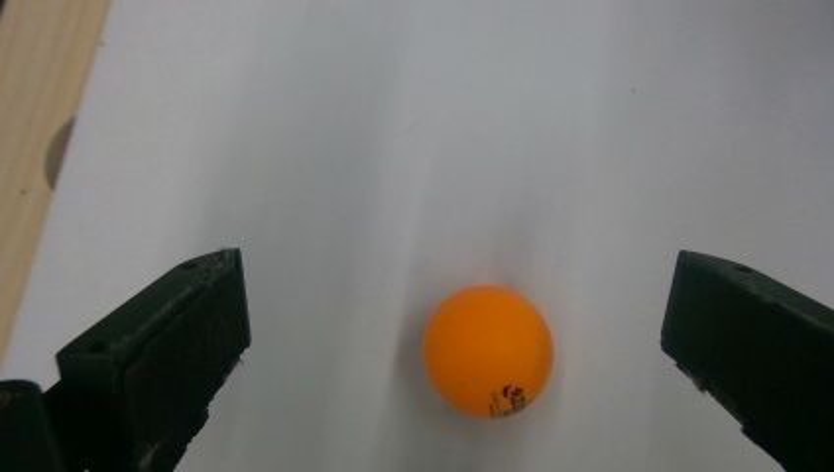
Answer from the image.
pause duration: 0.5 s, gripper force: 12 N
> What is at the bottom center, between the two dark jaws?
An orange ping pong ball
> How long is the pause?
The pause is 0.5 s.
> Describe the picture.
An orange ball with a small dark logo rests on a white surface between two black gripper jaws, with a strip of wood at the left edge.
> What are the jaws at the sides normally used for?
They are used to grip and hold objects.
